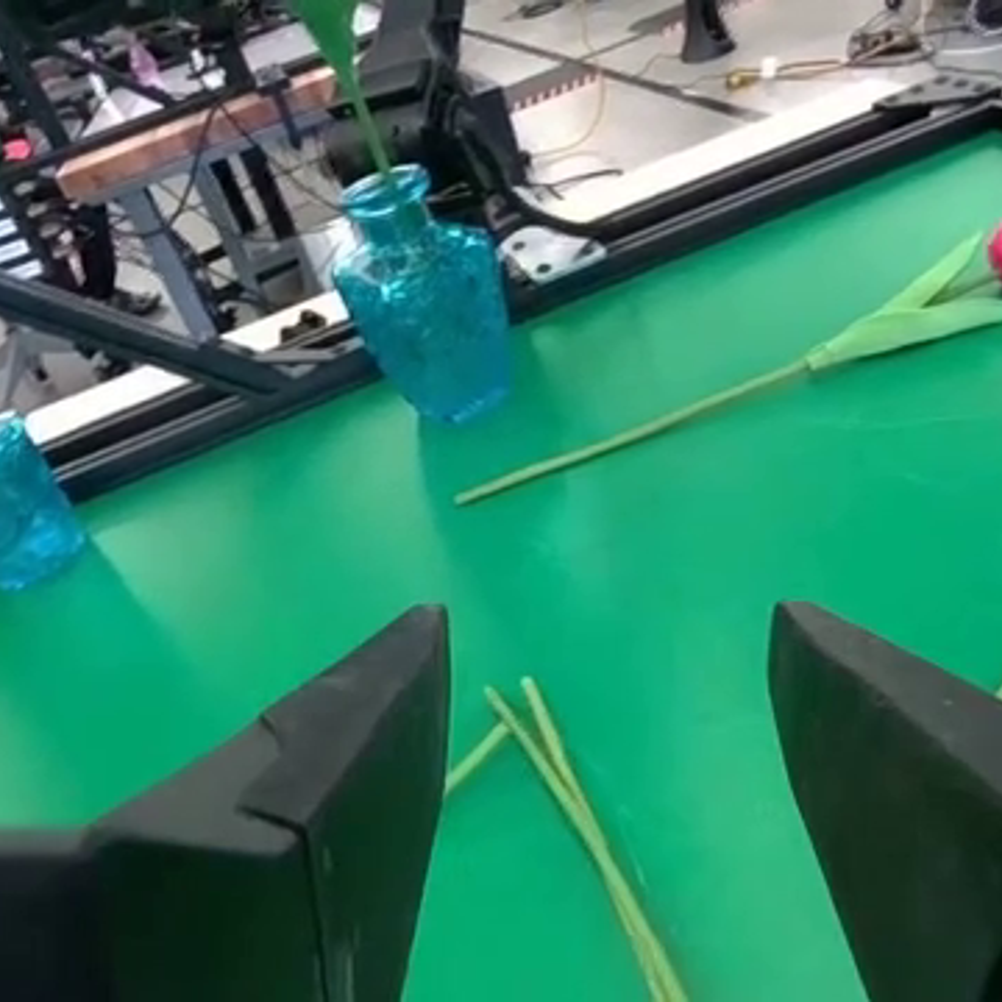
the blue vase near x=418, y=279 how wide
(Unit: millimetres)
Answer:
78 millimetres
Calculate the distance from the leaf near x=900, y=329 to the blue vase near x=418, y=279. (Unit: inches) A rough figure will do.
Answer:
9 inches
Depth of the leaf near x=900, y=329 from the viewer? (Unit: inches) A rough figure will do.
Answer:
17 inches
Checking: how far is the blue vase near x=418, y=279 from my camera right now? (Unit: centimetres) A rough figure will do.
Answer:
45 centimetres
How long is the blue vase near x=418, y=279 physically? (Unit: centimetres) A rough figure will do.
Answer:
13 centimetres
